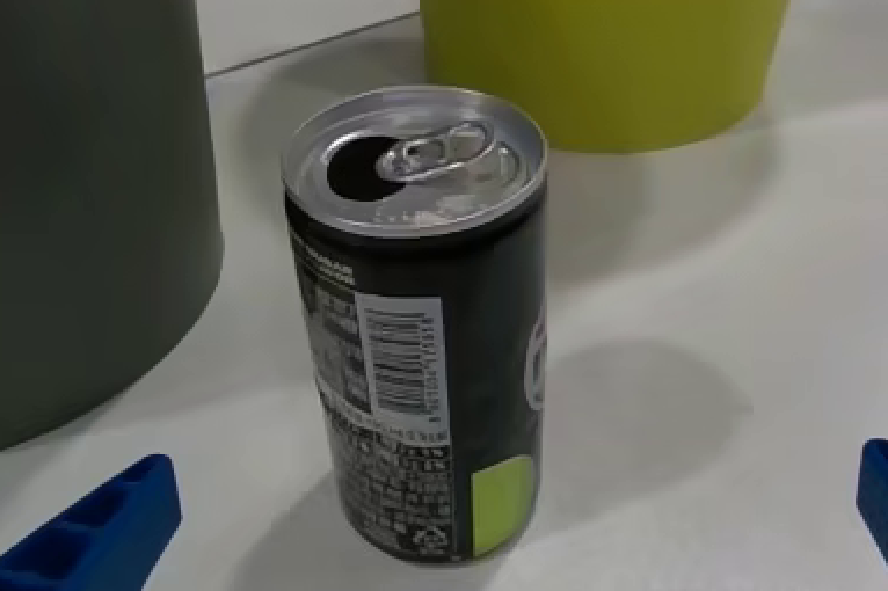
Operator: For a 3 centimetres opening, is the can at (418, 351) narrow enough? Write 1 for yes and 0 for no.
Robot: 0
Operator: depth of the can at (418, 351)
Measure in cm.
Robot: Close to 17.6 centimetres.
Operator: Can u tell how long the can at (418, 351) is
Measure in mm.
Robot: I'd say 112 millimetres.
